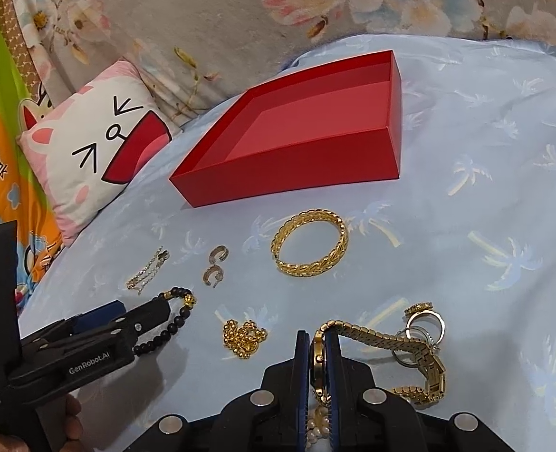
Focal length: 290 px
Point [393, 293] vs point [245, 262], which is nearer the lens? point [393, 293]
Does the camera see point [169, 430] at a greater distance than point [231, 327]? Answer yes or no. no
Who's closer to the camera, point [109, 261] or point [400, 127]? point [400, 127]
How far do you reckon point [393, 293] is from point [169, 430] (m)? 0.13 metres
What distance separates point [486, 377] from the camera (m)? 0.09 metres
